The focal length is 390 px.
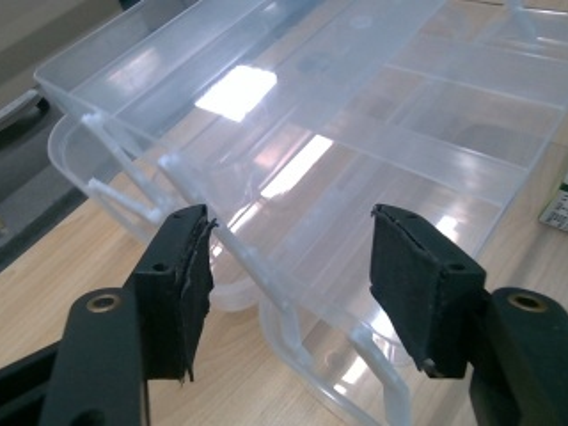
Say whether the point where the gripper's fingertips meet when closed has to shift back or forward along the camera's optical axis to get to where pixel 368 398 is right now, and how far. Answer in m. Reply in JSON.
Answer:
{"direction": "forward", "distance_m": 0.148}

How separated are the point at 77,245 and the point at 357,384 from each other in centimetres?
29.5

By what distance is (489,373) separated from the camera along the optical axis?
7.0cm

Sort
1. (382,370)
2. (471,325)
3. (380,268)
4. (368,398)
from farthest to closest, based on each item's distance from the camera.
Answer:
(368,398) → (382,370) → (380,268) → (471,325)

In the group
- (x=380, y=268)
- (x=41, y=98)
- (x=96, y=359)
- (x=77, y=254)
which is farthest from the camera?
(x=41, y=98)

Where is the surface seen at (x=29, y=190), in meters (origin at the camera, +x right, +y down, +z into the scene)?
(-0.942, -0.082, 1.345)

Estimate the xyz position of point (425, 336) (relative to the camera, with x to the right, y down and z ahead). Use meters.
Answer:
(0.028, 0.025, 0.079)

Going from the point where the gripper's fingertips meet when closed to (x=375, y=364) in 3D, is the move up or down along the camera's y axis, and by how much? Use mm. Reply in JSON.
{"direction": "down", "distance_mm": 51}

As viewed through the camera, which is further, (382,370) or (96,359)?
(382,370)

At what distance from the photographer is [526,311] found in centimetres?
6.7

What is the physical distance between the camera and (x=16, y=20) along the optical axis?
105.0 cm

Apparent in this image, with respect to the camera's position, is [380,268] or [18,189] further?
[18,189]

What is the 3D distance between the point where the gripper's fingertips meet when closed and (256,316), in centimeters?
20.8

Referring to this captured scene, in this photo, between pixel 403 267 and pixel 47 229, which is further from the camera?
pixel 47 229

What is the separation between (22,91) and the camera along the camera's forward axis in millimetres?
1136

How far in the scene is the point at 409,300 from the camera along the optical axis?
0.282 ft

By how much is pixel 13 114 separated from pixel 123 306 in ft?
6.223

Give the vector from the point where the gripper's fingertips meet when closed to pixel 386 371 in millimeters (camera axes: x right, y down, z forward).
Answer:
(39, 54, 38)

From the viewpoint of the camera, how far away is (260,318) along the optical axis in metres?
0.294

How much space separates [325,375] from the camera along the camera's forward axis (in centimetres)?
27.4

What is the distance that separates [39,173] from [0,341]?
1296mm

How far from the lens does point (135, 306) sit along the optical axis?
6.6cm

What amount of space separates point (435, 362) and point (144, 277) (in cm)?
5.9

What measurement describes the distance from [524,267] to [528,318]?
275 mm

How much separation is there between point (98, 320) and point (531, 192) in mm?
367

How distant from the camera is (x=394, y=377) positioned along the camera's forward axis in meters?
0.154

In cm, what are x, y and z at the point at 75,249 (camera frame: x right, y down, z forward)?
(-21.2, 3.7, 37.4)
